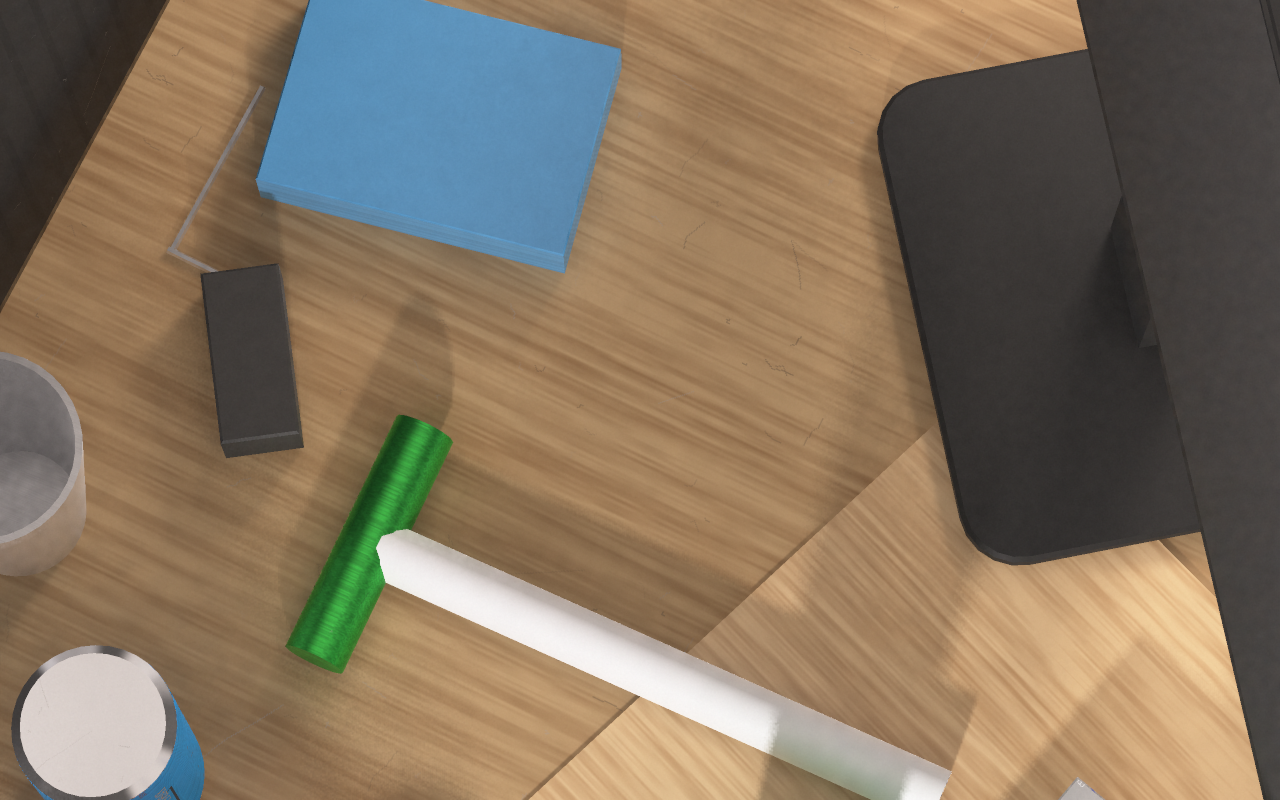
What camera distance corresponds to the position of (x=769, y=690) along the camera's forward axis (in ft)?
6.244

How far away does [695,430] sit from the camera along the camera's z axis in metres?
1.951

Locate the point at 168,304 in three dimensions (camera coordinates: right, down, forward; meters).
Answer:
(-0.205, -0.041, 1.966)

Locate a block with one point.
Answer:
[251,360]

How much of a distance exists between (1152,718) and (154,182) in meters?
0.491

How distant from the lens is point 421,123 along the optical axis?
1.956 metres

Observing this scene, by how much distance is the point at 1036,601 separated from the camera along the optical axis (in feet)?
6.330

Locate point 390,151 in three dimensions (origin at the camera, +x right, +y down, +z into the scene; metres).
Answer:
(-0.108, -0.107, 1.953)

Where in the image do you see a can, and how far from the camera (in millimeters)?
[104,730], 1795 millimeters

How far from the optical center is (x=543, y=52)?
196.4cm

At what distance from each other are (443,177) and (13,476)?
0.225 metres

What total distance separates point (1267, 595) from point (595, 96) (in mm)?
422

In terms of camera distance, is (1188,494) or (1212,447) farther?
(1188,494)

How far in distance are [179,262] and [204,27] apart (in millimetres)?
108

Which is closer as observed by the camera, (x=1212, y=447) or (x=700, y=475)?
(x=1212, y=447)

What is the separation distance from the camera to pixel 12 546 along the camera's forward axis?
1839 mm

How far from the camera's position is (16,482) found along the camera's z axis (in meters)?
1.942

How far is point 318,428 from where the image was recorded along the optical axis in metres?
1.951
